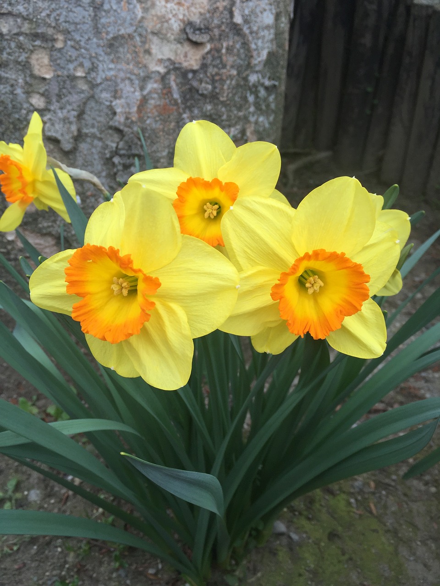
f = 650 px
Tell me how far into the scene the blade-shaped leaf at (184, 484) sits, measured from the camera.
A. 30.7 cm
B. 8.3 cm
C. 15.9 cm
A.
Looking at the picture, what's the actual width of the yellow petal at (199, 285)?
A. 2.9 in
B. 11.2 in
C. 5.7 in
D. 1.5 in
D.
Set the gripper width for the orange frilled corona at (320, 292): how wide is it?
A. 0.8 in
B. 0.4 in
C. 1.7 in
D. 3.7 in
C.
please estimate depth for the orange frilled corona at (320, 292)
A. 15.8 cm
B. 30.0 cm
B.
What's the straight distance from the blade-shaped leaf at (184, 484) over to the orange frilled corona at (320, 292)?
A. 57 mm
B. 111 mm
B.
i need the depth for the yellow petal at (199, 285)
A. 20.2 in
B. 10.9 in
B.
